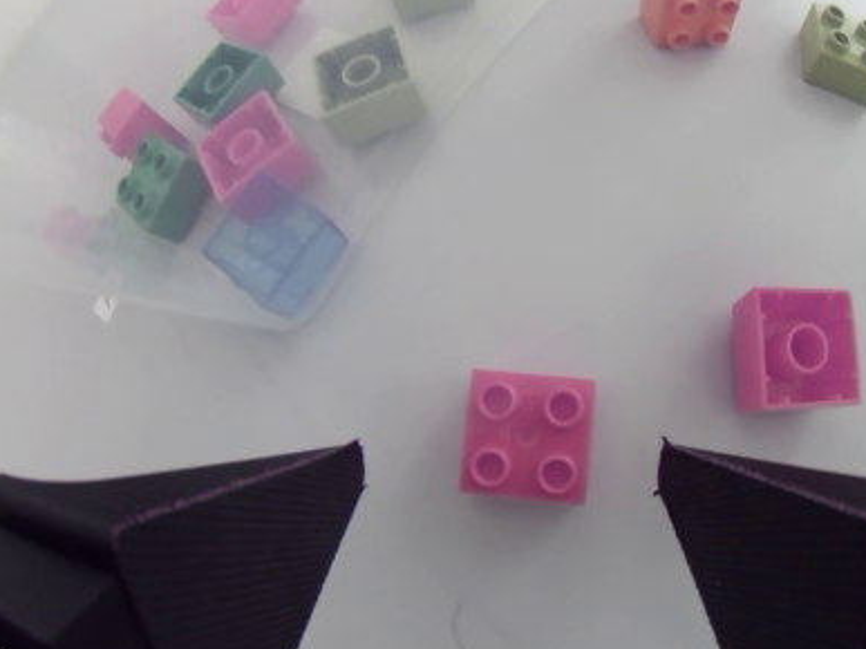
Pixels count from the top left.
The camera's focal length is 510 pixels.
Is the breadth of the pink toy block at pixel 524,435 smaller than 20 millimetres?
nope

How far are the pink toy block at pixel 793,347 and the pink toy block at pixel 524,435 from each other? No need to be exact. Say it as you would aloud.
seventy-five millimetres

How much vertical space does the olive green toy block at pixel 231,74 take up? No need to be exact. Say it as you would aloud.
twenty-five millimetres

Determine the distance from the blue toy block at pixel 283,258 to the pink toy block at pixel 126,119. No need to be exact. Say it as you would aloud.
one hundred three millimetres

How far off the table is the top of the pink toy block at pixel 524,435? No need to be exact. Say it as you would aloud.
twenty-two millimetres

